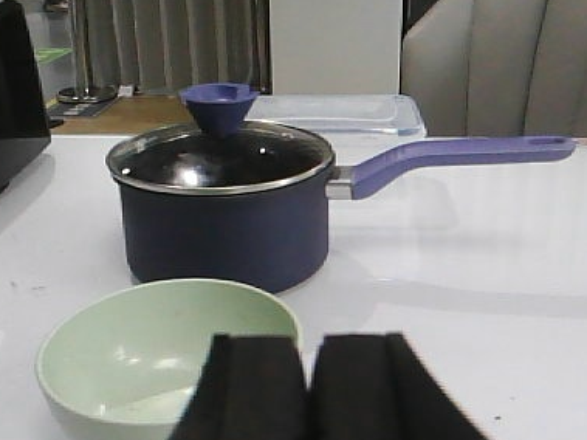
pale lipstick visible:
No.
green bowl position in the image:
152,358
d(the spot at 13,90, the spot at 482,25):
42.1 inches.
